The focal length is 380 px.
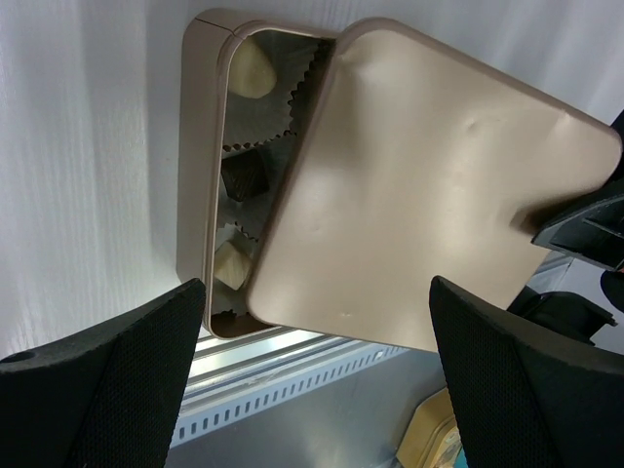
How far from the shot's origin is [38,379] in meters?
0.06

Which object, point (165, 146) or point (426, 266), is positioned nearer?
point (165, 146)

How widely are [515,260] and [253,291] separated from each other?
0.17 metres

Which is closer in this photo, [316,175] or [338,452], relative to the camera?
[316,175]

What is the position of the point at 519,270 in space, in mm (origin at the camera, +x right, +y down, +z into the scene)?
(137, 23, 257)

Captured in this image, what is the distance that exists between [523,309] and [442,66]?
42.9 cm

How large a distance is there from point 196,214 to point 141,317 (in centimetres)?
11.6

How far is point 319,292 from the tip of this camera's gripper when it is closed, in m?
0.09

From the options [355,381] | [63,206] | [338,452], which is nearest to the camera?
[63,206]

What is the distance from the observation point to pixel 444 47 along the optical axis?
0.18 meters

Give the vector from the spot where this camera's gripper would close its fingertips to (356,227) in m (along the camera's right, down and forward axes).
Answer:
(0.023, -0.024, 0.067)

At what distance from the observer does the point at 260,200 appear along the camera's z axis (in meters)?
0.25

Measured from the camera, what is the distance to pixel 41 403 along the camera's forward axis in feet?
0.21

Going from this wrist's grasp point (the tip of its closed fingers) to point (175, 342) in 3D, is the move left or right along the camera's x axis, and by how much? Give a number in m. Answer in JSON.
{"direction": "left", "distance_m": 0.043}

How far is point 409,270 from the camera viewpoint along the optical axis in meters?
0.24

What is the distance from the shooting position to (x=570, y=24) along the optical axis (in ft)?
1.20

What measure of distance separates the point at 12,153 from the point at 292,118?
140 millimetres

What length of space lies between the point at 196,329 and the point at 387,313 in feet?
0.49

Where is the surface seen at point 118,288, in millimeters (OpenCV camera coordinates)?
(-131, 34, 249)

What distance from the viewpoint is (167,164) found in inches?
8.86

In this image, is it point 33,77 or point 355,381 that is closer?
point 33,77

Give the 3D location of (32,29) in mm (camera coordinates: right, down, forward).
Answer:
(-123, -90, 164)

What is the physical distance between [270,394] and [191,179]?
0.915 feet

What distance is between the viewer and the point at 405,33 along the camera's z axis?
0.17 metres

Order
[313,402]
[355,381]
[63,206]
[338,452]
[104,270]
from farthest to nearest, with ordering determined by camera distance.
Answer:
[338,452], [355,381], [313,402], [104,270], [63,206]

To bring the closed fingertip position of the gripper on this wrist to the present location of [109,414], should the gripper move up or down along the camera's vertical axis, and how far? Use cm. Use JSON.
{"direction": "down", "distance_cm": 2.1}

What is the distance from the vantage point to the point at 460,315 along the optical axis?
4.46 inches
